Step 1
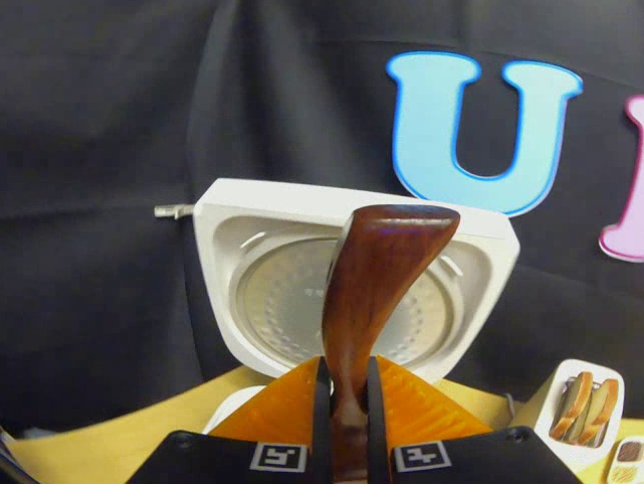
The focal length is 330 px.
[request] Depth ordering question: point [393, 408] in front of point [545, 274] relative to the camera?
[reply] yep
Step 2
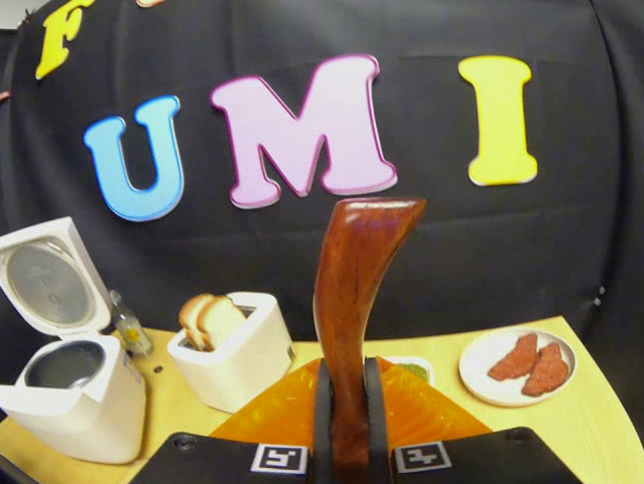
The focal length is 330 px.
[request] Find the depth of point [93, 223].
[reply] 0.783 meters
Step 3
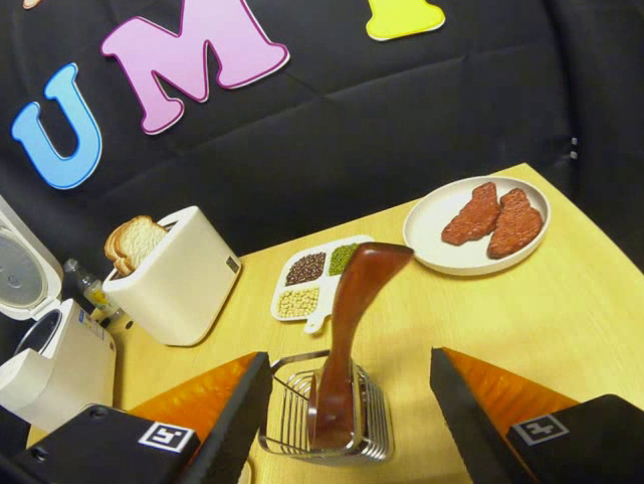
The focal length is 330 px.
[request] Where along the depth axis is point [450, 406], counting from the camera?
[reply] 0.108 meters
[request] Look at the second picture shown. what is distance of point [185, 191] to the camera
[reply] 0.697 meters
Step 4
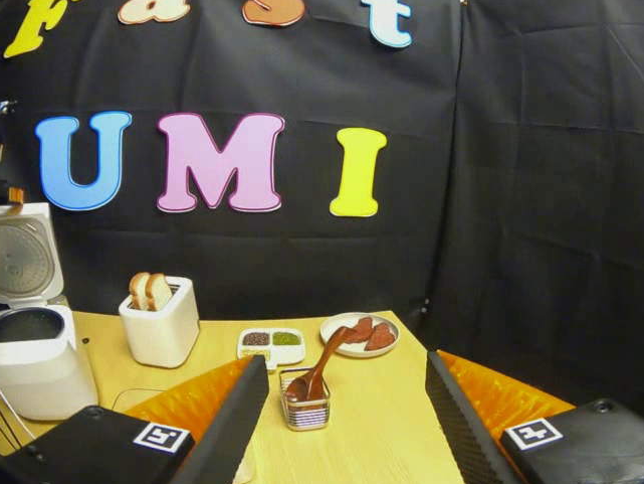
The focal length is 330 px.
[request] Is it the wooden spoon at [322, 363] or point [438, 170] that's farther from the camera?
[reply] point [438, 170]
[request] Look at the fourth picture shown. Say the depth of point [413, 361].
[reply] 0.671 meters
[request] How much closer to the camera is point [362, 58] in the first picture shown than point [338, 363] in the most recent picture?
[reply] 0.149 meters
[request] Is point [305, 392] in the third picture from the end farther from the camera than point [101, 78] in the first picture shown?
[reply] nope
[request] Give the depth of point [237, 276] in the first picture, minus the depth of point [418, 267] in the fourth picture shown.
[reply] -0.830 meters
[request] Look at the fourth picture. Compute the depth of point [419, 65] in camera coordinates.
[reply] 0.895 meters
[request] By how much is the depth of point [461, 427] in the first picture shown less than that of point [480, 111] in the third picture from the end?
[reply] 0.444 meters
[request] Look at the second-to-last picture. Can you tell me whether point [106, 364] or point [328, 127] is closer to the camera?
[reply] point [106, 364]
